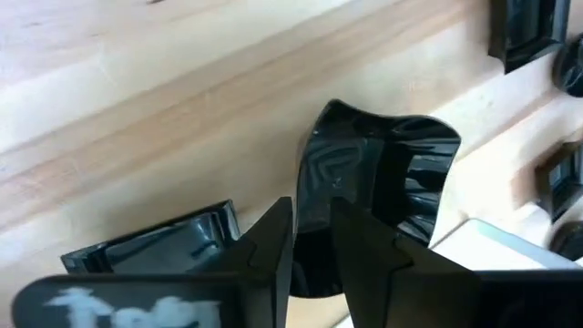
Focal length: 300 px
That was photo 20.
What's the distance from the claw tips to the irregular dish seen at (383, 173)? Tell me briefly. About 2.0 inches from the irregular dish seen at (383, 173).
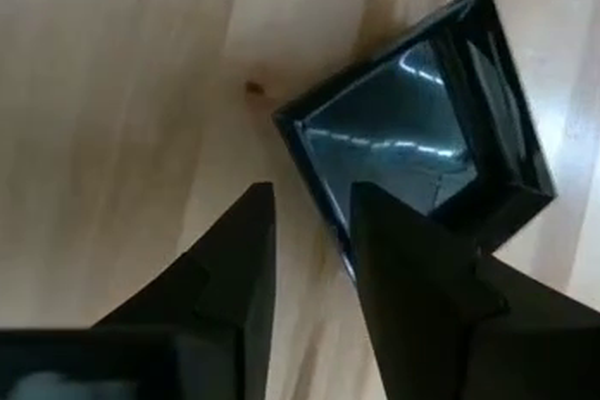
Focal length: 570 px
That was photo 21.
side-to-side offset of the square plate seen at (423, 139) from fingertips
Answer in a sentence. My estimate is 1.0 inches right.
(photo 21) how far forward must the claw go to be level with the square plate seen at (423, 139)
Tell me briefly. 1.2 inches along the approach axis.
